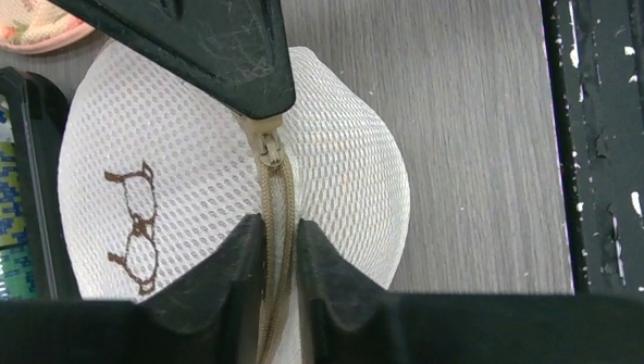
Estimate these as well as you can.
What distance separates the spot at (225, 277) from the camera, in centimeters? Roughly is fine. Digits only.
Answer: 9
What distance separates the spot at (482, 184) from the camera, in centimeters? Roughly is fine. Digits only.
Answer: 30
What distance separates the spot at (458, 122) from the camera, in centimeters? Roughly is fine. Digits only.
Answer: 30
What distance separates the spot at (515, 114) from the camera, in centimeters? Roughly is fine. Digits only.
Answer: 29
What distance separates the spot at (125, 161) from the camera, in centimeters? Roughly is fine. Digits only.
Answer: 18
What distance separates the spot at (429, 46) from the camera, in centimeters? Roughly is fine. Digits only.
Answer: 30
